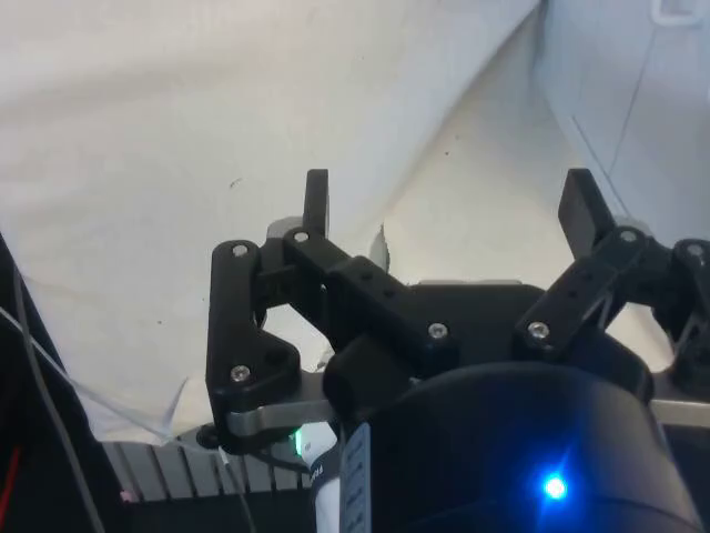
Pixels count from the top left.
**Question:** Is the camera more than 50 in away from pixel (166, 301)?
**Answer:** no

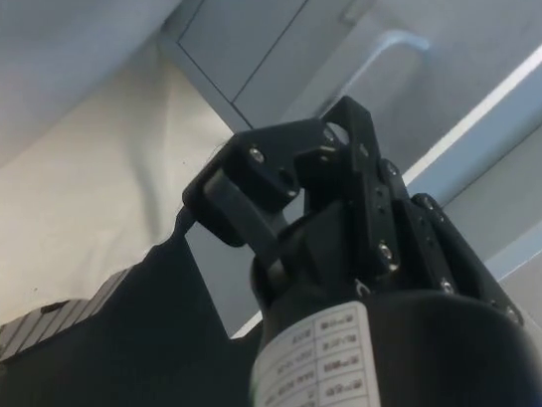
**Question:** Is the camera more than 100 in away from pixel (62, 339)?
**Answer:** no

